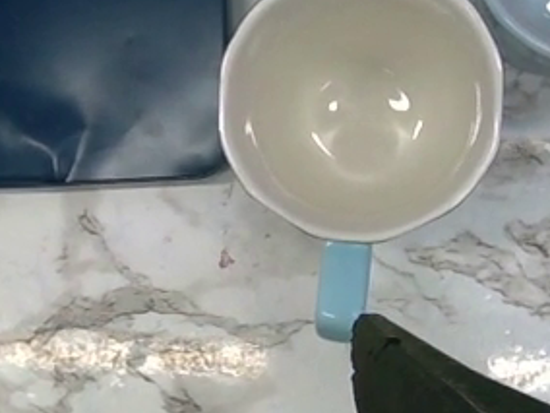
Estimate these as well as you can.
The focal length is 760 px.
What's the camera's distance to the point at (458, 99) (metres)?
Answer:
Roughly 0.238 m.
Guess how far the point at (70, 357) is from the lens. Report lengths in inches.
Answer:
That's 14.4 in.
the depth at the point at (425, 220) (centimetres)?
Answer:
About 22.8 cm.
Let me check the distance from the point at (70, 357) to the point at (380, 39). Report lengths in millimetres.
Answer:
Approximately 219 mm.
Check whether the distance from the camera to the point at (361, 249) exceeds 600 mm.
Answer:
no
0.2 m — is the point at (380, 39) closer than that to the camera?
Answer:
no
